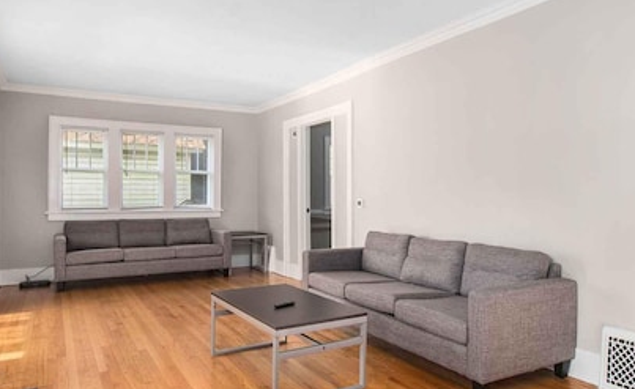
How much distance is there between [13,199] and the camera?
6.54 metres

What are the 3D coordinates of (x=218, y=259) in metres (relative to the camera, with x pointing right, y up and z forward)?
(-1.33, -0.86, 6.87)

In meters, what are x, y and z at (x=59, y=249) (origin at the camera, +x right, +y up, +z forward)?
(-2.97, -0.63, 5.97)

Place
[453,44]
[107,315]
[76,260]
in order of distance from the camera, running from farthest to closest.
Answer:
1. [76,260]
2. [107,315]
3. [453,44]

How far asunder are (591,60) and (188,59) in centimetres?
368

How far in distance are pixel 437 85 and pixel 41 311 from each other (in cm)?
432

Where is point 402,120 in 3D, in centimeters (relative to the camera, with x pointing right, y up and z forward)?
(80, 70, 468)

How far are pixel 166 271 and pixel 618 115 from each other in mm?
5385

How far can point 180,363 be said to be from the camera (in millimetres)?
3490

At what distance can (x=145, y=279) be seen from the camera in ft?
22.3

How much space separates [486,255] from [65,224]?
5419mm

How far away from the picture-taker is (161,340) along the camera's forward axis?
157 inches

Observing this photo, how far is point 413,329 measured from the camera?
3.25 m

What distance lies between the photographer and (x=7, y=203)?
256 inches

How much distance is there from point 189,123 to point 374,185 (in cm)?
358

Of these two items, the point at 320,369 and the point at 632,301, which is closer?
the point at 632,301

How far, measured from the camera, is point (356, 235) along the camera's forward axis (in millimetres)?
5432

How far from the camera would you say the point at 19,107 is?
6543 millimetres

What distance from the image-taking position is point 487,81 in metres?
3.75

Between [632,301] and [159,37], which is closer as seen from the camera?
[632,301]

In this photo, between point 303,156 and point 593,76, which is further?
point 303,156

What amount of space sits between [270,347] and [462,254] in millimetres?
1599

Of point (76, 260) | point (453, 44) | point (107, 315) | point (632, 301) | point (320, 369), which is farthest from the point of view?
point (76, 260)
